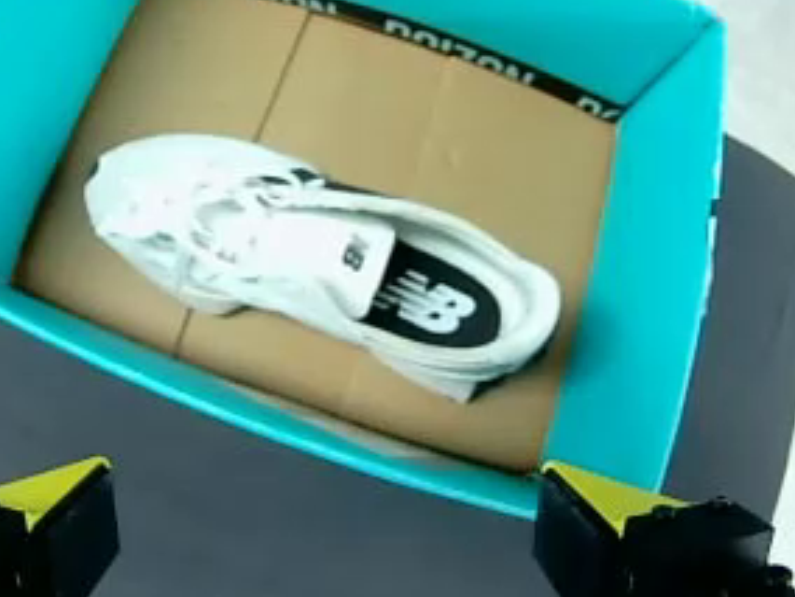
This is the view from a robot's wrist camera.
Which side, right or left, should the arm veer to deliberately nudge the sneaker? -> left
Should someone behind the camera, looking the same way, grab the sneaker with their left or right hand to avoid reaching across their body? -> left
